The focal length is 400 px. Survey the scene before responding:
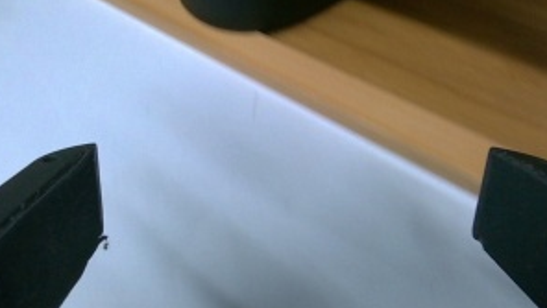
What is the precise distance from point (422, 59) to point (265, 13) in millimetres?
76

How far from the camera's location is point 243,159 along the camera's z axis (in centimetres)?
16.4

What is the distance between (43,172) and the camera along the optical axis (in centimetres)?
7.2

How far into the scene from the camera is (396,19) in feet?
0.673

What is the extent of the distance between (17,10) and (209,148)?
0.161 meters

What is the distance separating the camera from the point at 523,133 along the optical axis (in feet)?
0.541

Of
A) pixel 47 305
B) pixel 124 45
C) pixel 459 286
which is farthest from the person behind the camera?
pixel 124 45

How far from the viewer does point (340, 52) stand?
7.57 inches

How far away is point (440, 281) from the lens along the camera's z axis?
0.445ft

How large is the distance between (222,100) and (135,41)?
0.214 feet

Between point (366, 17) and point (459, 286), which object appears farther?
point (366, 17)

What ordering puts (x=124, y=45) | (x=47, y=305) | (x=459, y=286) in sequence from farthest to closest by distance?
(x=124, y=45) → (x=459, y=286) → (x=47, y=305)

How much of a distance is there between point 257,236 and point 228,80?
0.259ft

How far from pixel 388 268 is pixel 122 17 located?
7.29 inches

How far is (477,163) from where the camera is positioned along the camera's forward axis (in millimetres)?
153

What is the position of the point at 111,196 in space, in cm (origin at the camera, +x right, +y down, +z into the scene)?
(-6.4, 1.7, 15.6)

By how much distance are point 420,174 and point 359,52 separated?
0.221 feet

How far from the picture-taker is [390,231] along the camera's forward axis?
0.145 metres

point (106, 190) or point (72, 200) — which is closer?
point (72, 200)

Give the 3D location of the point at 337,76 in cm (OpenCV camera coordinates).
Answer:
(2.8, -3.4, 17.7)

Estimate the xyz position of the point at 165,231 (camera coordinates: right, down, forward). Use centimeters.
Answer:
(-4.0, 2.9, 14.8)

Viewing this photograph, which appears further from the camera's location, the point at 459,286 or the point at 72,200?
the point at 459,286

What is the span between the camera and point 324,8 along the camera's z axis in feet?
0.691
